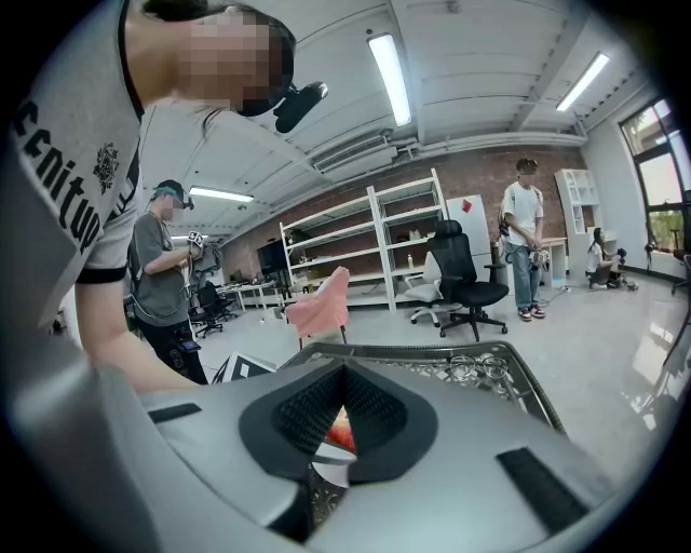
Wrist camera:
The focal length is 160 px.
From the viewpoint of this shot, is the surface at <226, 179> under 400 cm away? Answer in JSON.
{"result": true}

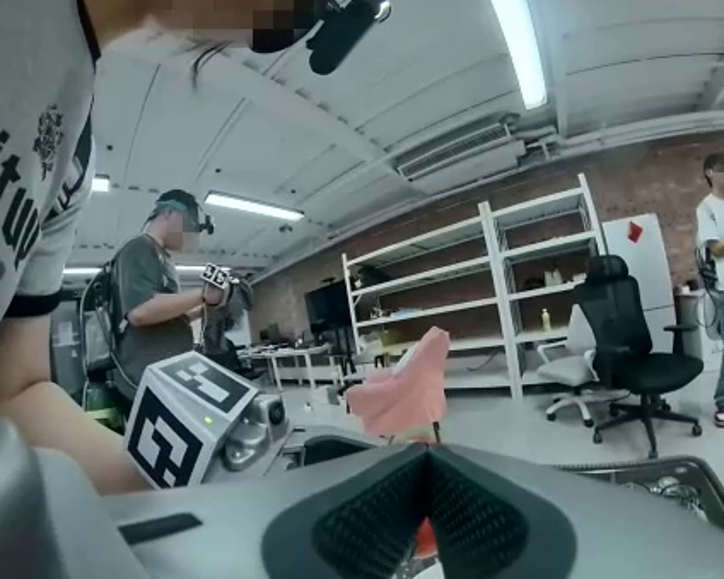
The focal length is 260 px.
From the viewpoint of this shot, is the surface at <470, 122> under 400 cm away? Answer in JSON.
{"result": true}

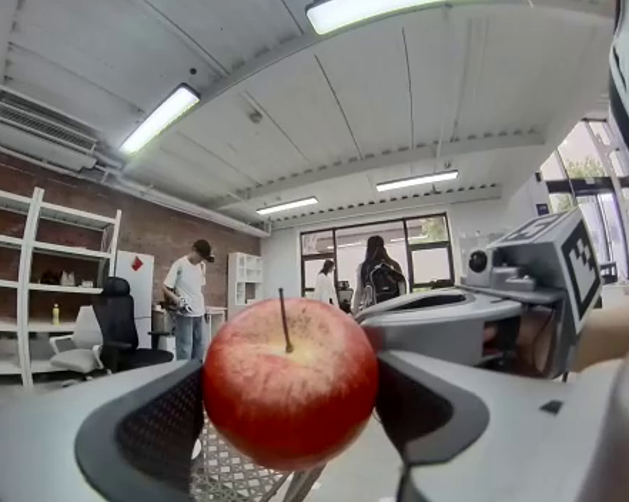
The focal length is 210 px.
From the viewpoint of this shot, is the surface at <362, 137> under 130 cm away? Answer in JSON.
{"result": false}

